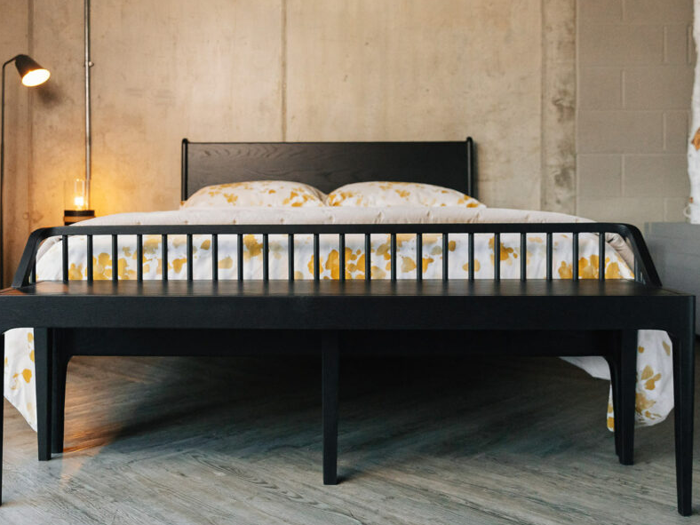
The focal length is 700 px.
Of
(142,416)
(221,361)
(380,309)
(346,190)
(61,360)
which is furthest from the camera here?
(346,190)

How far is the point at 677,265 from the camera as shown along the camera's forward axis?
3943 mm

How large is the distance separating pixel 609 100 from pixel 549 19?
64cm

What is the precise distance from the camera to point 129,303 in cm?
158

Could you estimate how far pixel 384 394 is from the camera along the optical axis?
2.72m

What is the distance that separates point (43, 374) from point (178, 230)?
0.55 meters

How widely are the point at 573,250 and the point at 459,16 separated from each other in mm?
2815

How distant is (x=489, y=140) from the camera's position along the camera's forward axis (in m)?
4.53

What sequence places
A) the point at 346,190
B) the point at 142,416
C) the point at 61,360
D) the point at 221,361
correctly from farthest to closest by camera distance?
1. the point at 346,190
2. the point at 221,361
3. the point at 142,416
4. the point at 61,360

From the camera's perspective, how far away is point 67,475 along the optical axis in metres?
1.86

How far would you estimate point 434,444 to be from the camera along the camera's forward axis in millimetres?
2155

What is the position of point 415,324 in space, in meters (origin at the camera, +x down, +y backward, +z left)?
(0.14, -1.59, -0.15)

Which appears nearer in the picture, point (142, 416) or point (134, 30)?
point (142, 416)

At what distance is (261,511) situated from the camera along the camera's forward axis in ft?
5.43

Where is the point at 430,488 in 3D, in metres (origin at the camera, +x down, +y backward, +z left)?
(0.58, -1.82, -0.20)

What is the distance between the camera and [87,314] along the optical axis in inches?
62.1

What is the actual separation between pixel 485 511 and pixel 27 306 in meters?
1.17

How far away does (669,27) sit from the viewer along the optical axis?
445 cm

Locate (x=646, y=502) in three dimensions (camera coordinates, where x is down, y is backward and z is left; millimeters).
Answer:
(583, -1754, -719)

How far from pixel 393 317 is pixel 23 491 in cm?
104

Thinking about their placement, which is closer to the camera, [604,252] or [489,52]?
[604,252]

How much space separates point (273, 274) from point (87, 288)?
1.97 ft

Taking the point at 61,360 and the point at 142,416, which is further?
the point at 142,416
